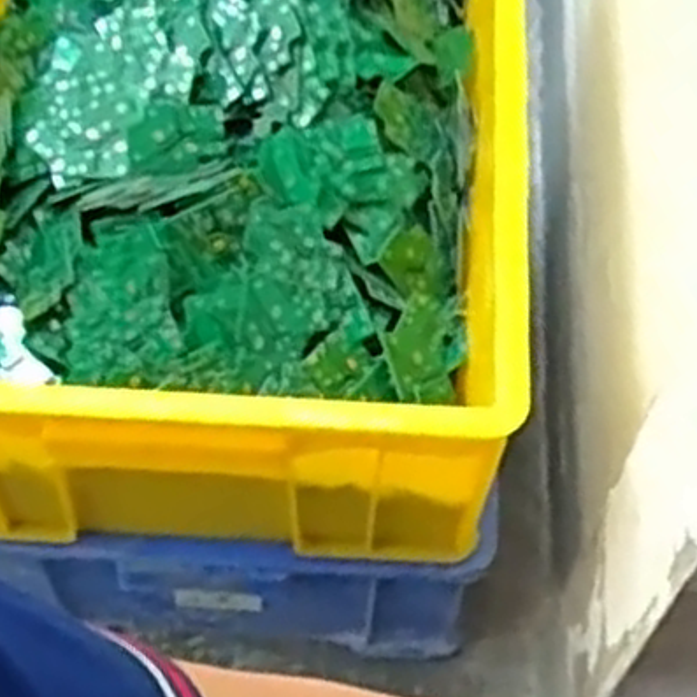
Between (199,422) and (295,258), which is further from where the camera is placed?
(295,258)

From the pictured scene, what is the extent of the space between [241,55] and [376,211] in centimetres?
11.7

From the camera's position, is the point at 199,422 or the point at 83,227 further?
the point at 83,227

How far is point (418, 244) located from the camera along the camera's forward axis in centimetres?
73.2

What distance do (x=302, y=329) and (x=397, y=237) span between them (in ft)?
0.264

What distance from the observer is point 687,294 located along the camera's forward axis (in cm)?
112.9

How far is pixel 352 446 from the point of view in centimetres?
60.9

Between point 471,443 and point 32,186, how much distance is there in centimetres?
29.9

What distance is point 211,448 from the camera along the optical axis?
601mm

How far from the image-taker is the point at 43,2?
2.576ft

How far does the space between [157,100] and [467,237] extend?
0.195 metres

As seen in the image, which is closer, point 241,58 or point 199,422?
point 199,422

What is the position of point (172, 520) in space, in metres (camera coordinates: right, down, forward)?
(-0.100, 0.099, 0.714)

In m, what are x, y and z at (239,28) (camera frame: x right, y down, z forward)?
(-0.061, -0.179, 0.735)

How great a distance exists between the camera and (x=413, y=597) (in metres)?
0.793

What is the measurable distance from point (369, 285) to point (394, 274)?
18 mm

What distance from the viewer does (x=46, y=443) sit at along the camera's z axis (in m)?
0.602

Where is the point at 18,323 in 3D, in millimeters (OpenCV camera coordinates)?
(-182, -13, 703)

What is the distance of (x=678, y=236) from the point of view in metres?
1.134

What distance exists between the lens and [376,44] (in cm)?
79.3

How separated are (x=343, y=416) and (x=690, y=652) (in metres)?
0.197
